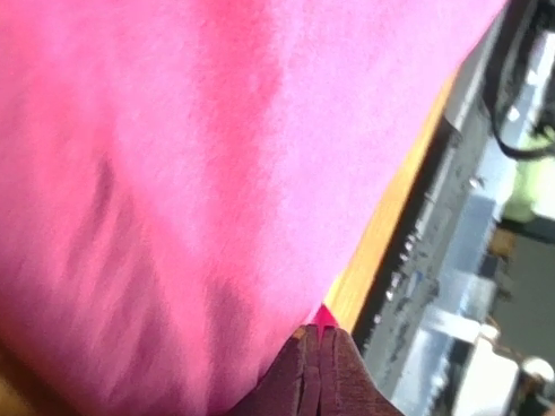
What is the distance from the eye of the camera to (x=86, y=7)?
64 millimetres

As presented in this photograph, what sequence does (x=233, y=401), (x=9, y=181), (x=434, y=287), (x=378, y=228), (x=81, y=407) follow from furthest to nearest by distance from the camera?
(x=434, y=287) → (x=378, y=228) → (x=233, y=401) → (x=81, y=407) → (x=9, y=181)

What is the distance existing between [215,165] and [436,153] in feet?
0.830

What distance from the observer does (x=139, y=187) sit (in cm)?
7.7

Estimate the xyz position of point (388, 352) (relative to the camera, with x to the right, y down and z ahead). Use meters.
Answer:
(0.053, 0.069, 0.345)

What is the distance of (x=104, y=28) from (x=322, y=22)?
4.5 cm

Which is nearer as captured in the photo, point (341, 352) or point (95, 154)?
point (95, 154)

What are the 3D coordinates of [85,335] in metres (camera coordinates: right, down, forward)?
(-0.020, 0.013, 0.077)

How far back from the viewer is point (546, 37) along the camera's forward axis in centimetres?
45.5

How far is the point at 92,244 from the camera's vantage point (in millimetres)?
73

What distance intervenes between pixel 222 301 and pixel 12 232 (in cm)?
4.1

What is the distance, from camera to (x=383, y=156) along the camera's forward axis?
14.9 centimetres

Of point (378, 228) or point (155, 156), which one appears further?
point (378, 228)

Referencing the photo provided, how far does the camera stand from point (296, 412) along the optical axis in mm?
97

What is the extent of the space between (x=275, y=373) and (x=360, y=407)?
20 millimetres

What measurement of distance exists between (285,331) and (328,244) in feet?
0.062

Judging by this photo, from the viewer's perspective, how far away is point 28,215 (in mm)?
65

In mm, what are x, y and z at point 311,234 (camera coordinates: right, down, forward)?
(6, 5, 126)

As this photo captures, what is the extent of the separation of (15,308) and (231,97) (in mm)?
35

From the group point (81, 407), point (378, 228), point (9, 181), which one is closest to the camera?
point (9, 181)

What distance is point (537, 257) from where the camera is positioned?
420.3 cm

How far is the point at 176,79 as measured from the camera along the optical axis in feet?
0.256

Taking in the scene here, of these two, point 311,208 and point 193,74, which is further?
point 311,208
